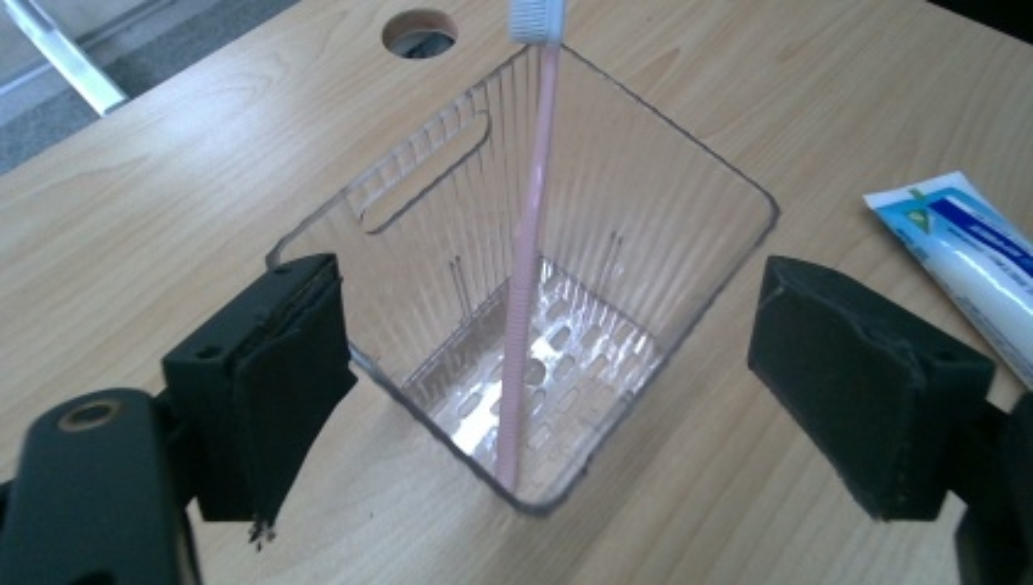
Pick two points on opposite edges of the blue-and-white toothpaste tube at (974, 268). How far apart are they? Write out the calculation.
Physical size ≈ 4.4 cm
Endpoints: (948, 292), (1018, 231)
Size in pixels = sqrt((1018 - 948)^2 + (292 - 231)^2) = 93 px
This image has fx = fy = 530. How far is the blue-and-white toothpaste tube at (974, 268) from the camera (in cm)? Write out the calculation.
Distance from the camera = focal length * physical size / size in pixels = 530 * 4.4 / 93 = 25.1 cm
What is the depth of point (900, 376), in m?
0.07
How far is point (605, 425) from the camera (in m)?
0.22
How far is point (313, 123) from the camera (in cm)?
30.2
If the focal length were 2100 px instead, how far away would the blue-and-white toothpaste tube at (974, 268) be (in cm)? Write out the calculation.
Distance from the camera = focal length * physical size / size in pixels = 2100 * 4.4 / 93 = 99.4 cm
